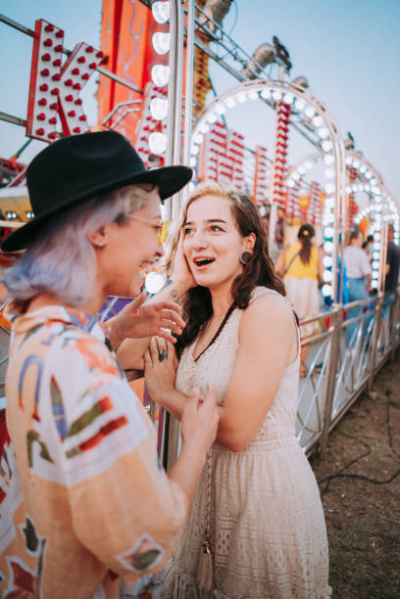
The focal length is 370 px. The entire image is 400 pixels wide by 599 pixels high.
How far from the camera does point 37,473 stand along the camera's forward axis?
77 cm

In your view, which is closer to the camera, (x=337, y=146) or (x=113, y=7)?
(x=337, y=146)

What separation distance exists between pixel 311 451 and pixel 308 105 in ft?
12.5

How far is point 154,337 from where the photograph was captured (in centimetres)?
164

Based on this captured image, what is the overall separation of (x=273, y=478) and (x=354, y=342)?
444 cm

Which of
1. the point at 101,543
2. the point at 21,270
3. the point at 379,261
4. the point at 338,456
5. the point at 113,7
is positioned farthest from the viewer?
the point at 113,7

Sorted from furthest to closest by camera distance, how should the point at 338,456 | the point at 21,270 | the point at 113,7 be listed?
1. the point at 113,7
2. the point at 338,456
3. the point at 21,270

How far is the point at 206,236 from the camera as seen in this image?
1.60 m

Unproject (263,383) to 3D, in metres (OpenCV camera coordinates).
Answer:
(0.22, 0.29, 1.27)

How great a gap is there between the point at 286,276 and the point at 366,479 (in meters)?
3.70

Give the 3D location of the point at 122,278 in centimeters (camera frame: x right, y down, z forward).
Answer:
(-21, -6, 101)

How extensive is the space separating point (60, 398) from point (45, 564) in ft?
1.28

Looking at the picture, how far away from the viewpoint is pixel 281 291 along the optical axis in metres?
1.71

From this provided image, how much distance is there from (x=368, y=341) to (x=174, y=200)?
16.8ft

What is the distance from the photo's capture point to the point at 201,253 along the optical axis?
160 cm

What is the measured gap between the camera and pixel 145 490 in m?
0.73

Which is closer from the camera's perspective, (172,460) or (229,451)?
(229,451)

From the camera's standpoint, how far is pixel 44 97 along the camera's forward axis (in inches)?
171

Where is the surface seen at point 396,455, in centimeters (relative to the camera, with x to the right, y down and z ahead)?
(213, 169, 398)

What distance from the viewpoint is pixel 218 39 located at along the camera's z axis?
219 inches

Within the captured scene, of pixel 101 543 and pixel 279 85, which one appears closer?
pixel 101 543

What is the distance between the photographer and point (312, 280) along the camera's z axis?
6.39 meters

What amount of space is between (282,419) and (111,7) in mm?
12152
